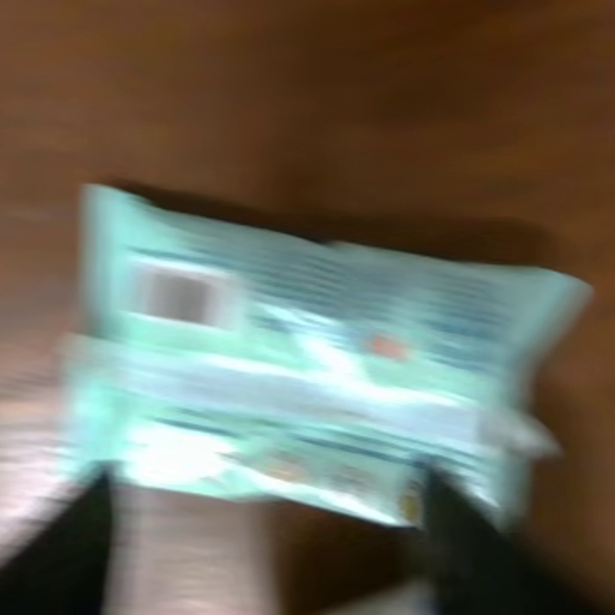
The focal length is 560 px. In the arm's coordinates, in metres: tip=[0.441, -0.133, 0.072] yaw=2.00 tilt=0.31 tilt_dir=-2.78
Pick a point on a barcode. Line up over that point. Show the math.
Barcode: at (186, 296)
Going straight down, the gripper lands at: (255, 409)
Error right in the picture: about -0.018 m
Error up in the picture: about 0.030 m
Picture right, in the arm's axes = (cos(yaw), sin(yaw)) = (cos(2.00), sin(2.00)) = (-0.416, 0.909)
Picture up, in the arm's axes = (-sin(yaw), cos(yaw)) = (-0.909, -0.416)
Move = error right * picture right + error up * picture up = -0.018 * (-0.416, 0.909) + 0.030 * (-0.909, -0.416) = (-0.020, -0.029) m
Goal = tip + move = (0.441, -0.133) + (-0.020, -0.029) = (0.421, -0.162) m
Distance to move = sqrt((-0.020)^2 + (-0.029)^2) = 0.035 m
Lined up already (within 0.02 m)? 0.035 >= 0.02, so no
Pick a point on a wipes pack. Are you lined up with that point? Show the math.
Wipes pack: at (296, 365)
Going straight down, the gripper lands at: (255, 409)
Error right in the picture: about 0.010 m
Error up in the picture: about 0.013 m
Picture right, in the arm's axes = (cos(yaw), sin(yaw)) = (cos(2.00), sin(2.00)) = (-0.416, 0.909)
Picture up, in the arm's axes = (-sin(yaw), cos(yaw)) = (-0.909, -0.416)
Move = error right * picture right + error up * picture up = 0.010 * (-0.416, 0.909) + 0.013 * (-0.909, -0.416) = (-0.016, 0.004) m
Goal = tip + move = (0.441, -0.133) + (-0.016, 0.004) = (0.425, -0.129) m
Distance to move = sqrt((-0.016)^2 + 0.004^2) = 0.016 m
Lined up (within 0.02 m)? 0.016 < 0.02, so yes
